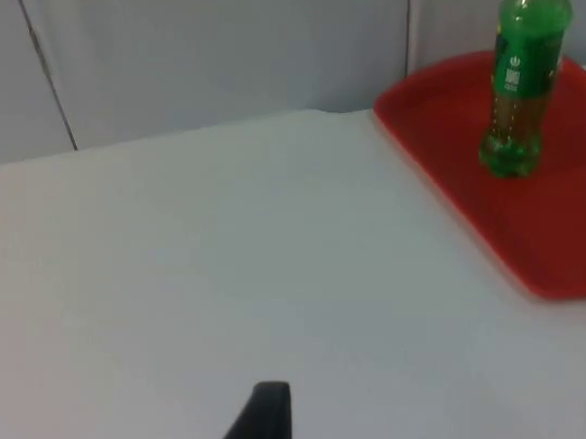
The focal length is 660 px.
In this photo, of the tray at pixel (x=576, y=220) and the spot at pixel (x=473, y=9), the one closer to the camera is the tray at pixel (x=576, y=220).
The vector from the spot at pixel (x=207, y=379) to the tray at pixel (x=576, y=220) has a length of 359 millimeters.
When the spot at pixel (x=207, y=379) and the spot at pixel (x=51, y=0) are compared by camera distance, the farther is the spot at pixel (x=51, y=0).
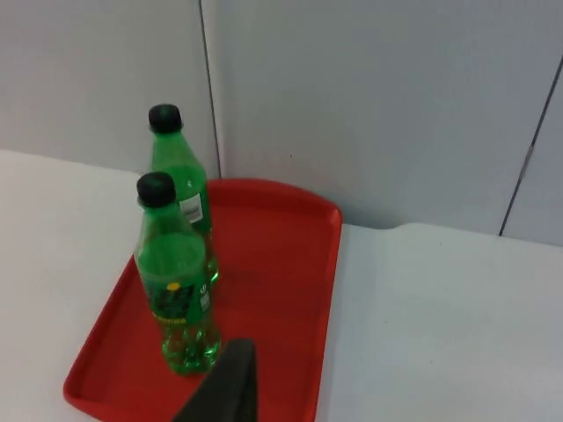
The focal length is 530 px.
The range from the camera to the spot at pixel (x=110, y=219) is 752 millimeters.
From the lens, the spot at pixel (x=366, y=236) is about 718 millimeters away.
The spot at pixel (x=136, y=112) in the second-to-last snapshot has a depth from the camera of 739 millimeters.
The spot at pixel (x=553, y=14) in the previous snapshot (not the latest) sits 555 millimeters from the camera.
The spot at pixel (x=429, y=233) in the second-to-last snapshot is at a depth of 607 millimeters.
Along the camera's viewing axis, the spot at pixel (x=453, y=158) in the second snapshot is 657 millimeters out.
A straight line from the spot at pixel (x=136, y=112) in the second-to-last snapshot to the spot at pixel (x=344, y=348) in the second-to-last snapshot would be 377 millimeters long.
